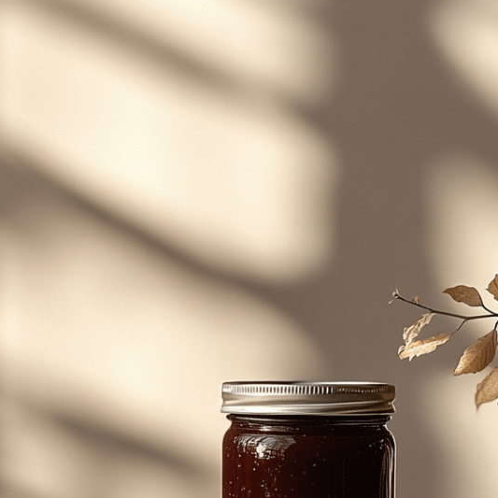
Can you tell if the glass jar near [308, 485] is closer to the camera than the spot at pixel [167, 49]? Yes
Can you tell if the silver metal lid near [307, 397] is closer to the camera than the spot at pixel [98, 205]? Yes
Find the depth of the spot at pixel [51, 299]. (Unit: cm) 105.6 cm.
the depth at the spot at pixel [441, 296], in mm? About 1061 mm.
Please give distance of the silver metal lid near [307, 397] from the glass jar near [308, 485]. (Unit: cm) ~4.0 cm
